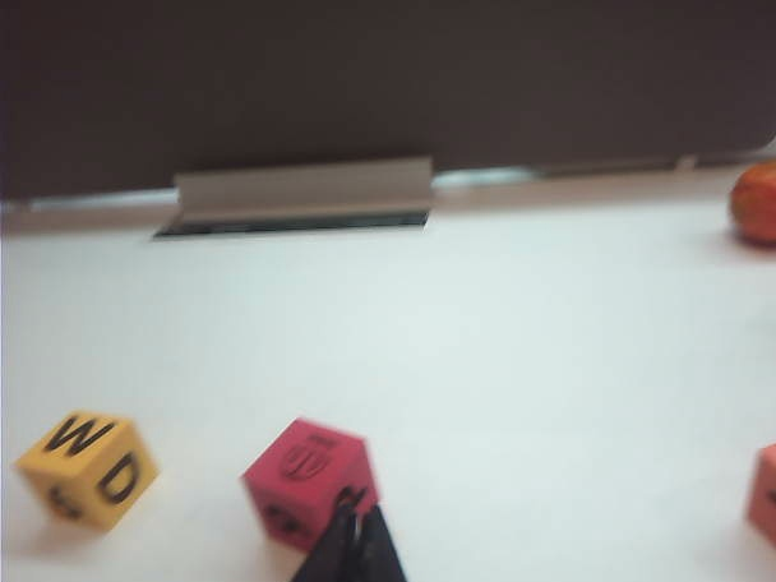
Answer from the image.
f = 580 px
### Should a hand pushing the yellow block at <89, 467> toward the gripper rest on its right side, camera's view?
no

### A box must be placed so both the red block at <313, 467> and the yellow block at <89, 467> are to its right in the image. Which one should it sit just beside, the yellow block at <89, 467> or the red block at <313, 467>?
the yellow block

